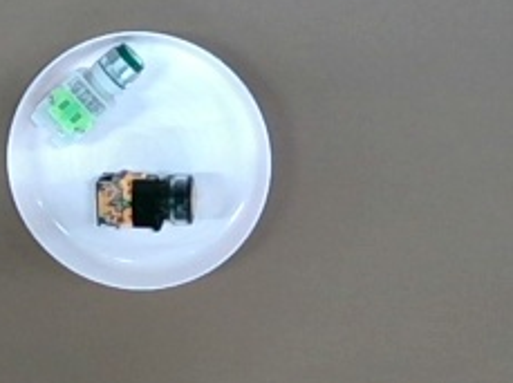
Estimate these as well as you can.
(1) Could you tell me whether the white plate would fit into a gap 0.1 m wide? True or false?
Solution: false
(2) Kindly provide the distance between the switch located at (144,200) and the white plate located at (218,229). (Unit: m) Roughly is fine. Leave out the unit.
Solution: 0.06
